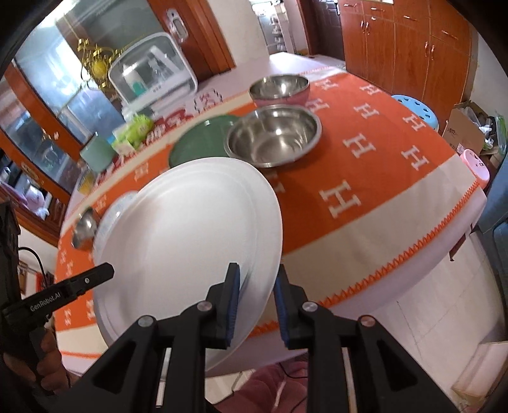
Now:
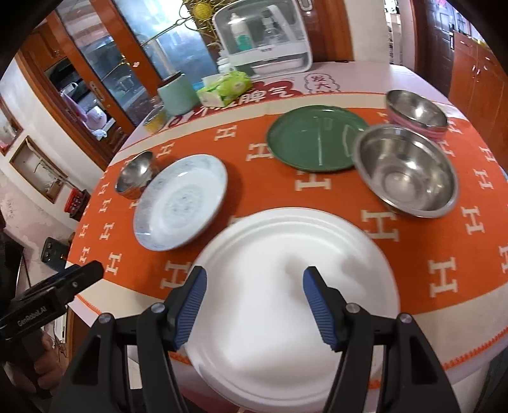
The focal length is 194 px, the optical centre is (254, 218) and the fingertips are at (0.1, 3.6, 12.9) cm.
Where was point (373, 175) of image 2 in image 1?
[250, 155]
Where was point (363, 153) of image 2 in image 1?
[234, 144]
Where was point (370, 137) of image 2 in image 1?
[237, 130]
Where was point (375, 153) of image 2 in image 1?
[246, 140]
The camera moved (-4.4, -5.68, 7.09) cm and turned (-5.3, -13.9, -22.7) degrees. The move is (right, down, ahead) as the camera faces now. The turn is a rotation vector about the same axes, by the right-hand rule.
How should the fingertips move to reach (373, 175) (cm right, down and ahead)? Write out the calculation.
Same point in image 1: (250, 155)
Lens distortion: too large to triangulate
Depth by eye ≈ 21.6 cm
Right of the camera ≈ 15.6 cm
Down from the camera ≈ -5.6 cm
Offset = (right, down, depth) - fingertips = (15.6, -5.6, 21.6) - (0.1, 3.6, 12.9) = (15.5, -9.2, 8.7) cm
Between the fingers? no
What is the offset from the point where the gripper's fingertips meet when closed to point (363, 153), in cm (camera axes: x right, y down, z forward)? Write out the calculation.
Same point in image 1: (234, 144)
Lens distortion: too large to triangulate
Depth by eye ≈ 20.5 cm
Right of the camera ≈ 13.6 cm
Down from the camera ≈ -8.1 cm
Offset = (right, down, depth) - fingertips = (13.6, -8.1, 20.5) - (0.1, 3.6, 12.9) = (13.5, -11.7, 7.6) cm
Between the fingers? no
